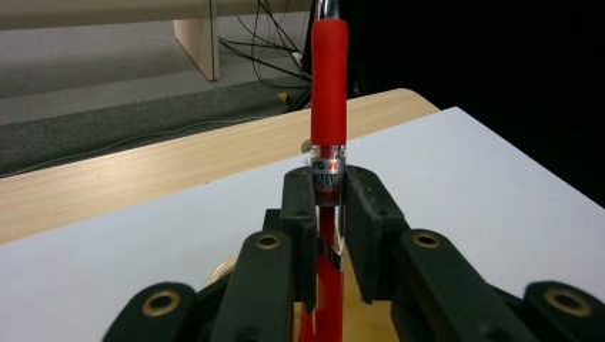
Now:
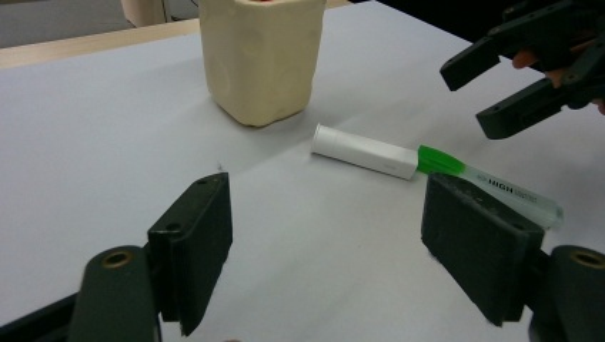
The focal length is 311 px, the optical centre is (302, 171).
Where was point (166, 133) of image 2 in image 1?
out of view
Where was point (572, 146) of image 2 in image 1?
out of view
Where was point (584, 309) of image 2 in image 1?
on the gripper
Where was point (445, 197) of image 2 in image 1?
on the gripper
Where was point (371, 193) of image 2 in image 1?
out of view
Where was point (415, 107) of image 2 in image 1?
out of view
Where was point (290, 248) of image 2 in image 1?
out of view
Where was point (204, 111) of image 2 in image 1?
out of view
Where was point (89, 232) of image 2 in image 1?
out of view
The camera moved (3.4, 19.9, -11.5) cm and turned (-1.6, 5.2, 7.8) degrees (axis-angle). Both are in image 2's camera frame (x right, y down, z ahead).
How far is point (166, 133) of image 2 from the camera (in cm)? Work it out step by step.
Same point in image 1: out of view, so can't triangulate
Estimated depth ≈ 27.3 cm
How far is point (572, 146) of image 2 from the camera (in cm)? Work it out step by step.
Same point in image 1: out of view, so can't triangulate
Estimated depth ≈ 33.7 cm
